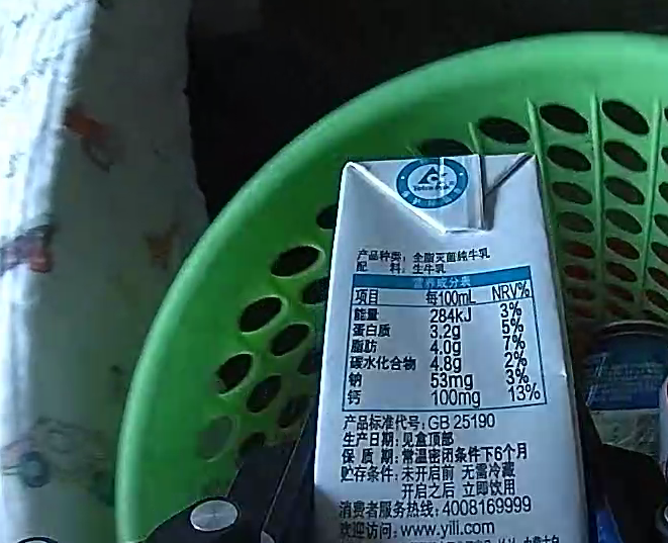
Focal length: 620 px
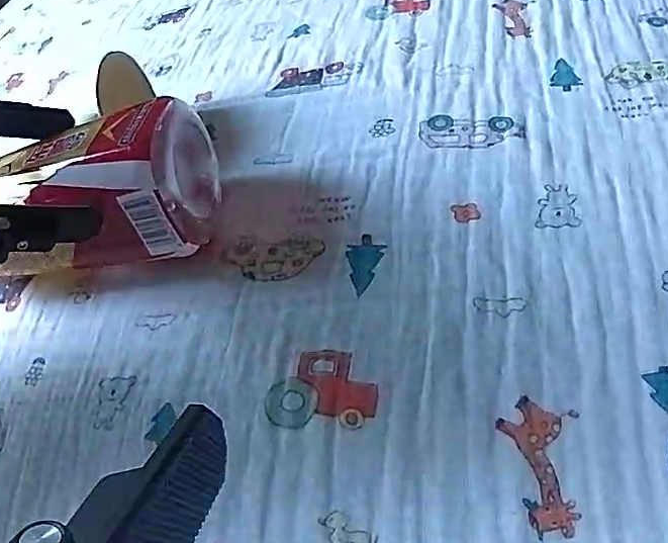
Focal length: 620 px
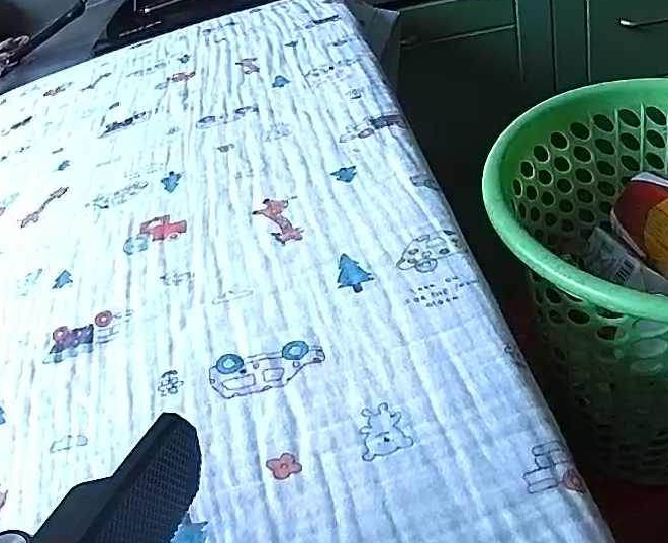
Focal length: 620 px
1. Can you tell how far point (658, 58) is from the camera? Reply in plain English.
It's roughly 928mm from the lens.
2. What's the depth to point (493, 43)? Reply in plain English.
Roughly 884mm.
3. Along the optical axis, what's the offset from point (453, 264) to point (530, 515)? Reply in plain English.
Depth difference is -109mm.
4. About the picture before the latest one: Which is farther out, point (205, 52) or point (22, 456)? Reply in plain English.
Point (205, 52) is deeper.
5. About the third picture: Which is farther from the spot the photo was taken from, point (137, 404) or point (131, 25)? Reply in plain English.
I think point (131, 25).
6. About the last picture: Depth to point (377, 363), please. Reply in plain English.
Close to 268mm.
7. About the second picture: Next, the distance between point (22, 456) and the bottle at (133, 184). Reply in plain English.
Approximately 136mm.
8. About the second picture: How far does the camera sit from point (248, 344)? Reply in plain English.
It's roughly 262mm from the lens.
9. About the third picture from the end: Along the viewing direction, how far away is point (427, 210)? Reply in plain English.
Roughly 120mm.
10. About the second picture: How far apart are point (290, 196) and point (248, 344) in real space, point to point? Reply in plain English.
It's about 85mm.
